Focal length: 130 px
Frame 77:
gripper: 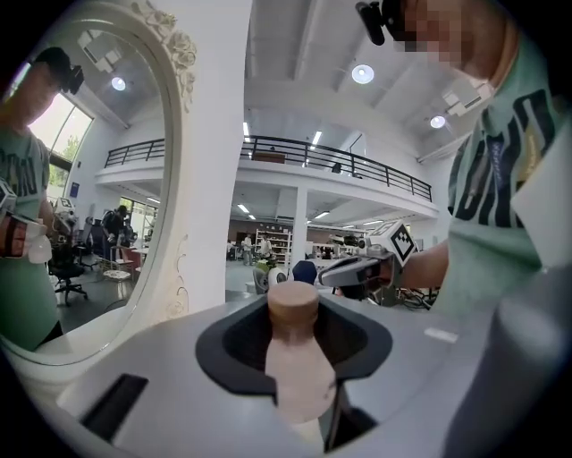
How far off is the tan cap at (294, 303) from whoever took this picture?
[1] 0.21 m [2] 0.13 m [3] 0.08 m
[3]
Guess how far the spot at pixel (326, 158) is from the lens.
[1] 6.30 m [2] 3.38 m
[2]
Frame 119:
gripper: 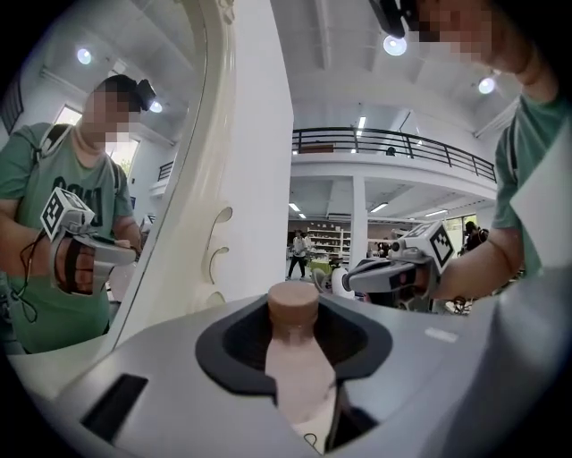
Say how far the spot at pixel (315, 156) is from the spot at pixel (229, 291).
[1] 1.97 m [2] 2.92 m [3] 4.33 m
[2]
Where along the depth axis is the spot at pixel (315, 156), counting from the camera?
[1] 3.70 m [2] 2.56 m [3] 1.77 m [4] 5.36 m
[2]
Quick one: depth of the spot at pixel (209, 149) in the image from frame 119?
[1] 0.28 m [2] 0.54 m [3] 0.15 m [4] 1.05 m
[3]
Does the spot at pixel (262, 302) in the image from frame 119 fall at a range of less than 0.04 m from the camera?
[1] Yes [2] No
[2]
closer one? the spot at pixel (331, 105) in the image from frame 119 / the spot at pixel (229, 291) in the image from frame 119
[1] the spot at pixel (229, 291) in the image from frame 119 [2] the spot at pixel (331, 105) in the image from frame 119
[1]
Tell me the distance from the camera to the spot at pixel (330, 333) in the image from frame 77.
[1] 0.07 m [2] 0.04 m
[1]
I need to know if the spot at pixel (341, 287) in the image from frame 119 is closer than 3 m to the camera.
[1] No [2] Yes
[2]
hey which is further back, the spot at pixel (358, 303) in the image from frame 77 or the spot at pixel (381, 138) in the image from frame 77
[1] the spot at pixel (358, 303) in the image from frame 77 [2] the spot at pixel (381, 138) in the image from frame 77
[2]
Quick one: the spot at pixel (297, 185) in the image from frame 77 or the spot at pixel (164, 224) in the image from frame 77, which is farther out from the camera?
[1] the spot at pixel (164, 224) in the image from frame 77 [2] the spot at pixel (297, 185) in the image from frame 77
[2]
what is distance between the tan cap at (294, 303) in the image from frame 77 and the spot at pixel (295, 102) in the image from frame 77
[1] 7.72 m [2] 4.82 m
[2]
